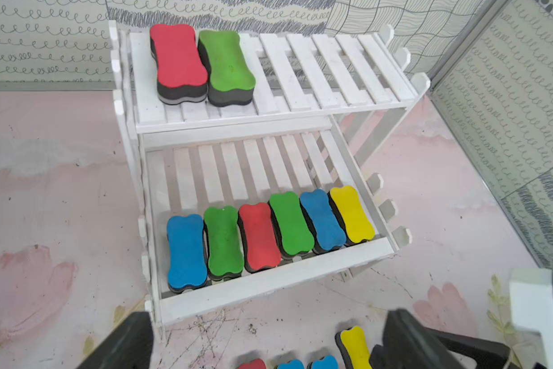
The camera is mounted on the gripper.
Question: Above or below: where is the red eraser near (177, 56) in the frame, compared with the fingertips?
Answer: Above.

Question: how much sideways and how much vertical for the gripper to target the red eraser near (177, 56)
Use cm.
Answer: Left by 7.3 cm, then up by 4.6 cm.

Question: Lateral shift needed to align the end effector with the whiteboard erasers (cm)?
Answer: Right by 2.7 cm.

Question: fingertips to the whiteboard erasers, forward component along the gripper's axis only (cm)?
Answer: Approx. 21.8 cm.

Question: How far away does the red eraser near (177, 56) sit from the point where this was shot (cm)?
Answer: Approx. 24.2 cm.

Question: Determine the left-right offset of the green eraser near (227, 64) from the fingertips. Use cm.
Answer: Left by 3.3 cm.

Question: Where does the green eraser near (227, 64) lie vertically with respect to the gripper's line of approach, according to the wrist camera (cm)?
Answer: Up by 3.9 cm.

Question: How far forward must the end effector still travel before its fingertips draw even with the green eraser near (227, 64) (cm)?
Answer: Approx. 19.2 cm.

